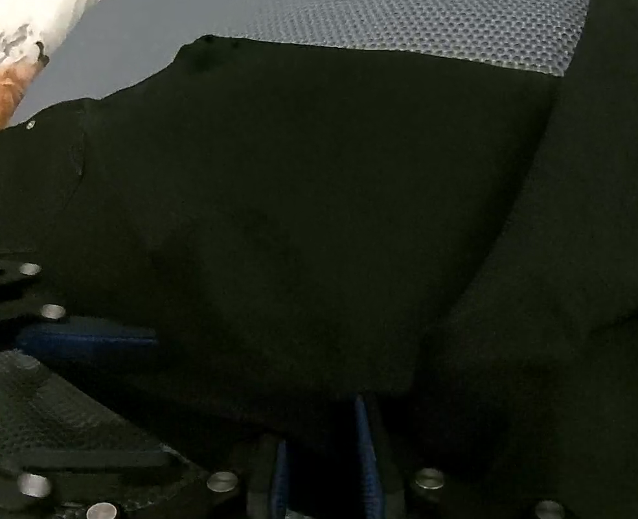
- dist point <182, 341> to the cloth at <326, 225> (centimetres): 7.1
